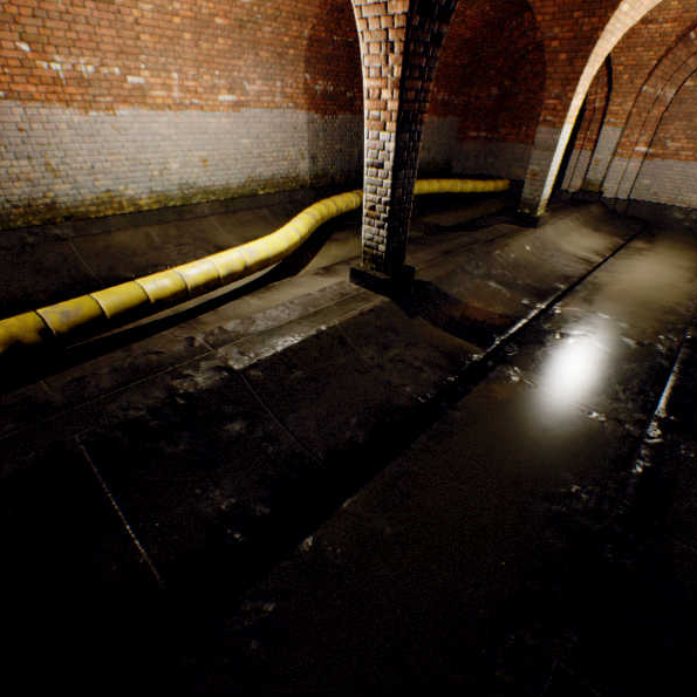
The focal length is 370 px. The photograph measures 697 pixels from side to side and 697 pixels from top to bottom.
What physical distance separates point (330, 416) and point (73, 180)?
6100mm

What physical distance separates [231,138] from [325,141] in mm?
2581

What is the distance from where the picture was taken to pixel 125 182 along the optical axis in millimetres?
6717

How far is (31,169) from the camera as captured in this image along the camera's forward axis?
579cm

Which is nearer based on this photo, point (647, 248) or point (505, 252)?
point (505, 252)

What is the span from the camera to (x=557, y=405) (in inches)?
151

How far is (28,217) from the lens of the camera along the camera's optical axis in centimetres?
598

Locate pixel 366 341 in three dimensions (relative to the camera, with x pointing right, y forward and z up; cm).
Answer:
(20, 421, 7)

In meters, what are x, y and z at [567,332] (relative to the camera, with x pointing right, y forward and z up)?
(3.06, 5.17, 0.22)

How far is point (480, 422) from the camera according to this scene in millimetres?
3602

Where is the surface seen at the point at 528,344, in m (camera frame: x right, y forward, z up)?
(2.36, 4.85, 0.04)

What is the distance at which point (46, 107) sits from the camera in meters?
5.63

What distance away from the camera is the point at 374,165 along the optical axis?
4.31 meters

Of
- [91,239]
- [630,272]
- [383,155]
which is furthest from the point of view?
[630,272]

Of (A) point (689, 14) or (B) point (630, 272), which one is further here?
(A) point (689, 14)

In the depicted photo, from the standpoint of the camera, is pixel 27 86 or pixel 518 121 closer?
pixel 27 86

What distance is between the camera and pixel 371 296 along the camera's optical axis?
4.80 metres

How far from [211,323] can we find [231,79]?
17.9 feet

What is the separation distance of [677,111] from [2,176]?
14.3m

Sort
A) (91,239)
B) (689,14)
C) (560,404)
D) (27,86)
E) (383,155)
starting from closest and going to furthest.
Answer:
(560,404) < (383,155) < (27,86) < (91,239) < (689,14)

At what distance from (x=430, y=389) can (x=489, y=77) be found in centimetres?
1253

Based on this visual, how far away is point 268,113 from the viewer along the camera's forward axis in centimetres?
805

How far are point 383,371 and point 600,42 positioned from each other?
6856 mm
